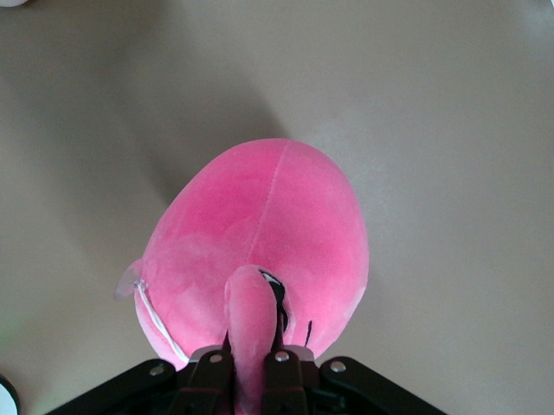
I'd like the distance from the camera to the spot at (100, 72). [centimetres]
Its depth is about 44.4 centimetres.
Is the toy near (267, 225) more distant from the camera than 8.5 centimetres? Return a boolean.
True
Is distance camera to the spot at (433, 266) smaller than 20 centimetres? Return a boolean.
False
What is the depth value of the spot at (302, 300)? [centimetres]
Looks like 17.6 centimetres.
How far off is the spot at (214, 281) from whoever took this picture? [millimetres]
Roughly 173 millimetres.
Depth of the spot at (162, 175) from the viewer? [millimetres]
Its depth is about 470 millimetres.
